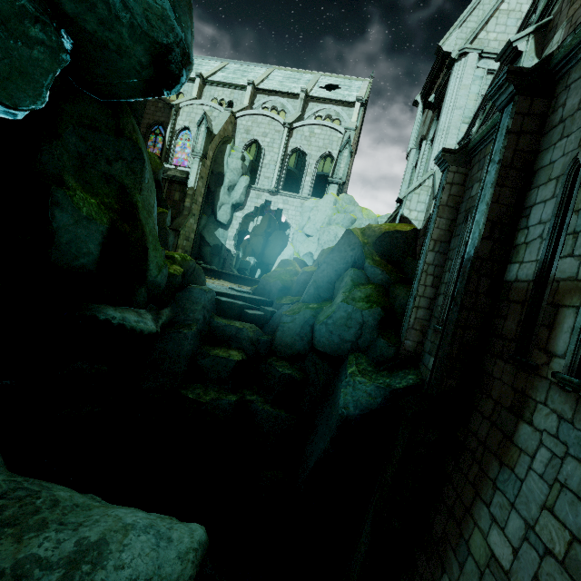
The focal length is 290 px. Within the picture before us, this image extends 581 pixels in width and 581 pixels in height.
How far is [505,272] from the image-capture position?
17.3ft

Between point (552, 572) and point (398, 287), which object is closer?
point (552, 572)

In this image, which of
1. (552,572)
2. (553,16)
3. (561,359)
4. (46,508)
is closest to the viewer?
(552,572)

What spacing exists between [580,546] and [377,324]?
6519mm

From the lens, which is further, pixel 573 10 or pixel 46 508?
pixel 573 10

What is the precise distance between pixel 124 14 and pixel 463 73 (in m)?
13.5

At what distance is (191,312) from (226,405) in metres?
3.37

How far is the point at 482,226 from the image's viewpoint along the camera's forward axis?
5344mm

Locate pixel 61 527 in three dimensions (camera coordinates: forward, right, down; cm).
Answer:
(372, -293, 304)

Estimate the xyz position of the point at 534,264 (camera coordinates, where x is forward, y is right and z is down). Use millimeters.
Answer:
(4574, 3838, -407)

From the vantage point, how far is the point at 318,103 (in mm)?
30953

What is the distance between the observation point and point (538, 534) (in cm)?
325

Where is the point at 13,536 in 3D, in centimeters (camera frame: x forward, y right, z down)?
(342, -326, 290)

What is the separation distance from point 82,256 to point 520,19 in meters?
19.4

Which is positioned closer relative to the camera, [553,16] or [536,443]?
[536,443]

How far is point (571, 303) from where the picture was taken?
3.68 meters

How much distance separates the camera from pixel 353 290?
9.81 metres

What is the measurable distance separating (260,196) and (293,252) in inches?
363

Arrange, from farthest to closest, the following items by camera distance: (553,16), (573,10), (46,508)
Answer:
(553,16) → (573,10) → (46,508)

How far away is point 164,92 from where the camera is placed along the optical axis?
752 cm

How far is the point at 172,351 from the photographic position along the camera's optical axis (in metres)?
9.41

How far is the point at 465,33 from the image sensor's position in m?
16.0

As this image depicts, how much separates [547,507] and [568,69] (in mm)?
6564
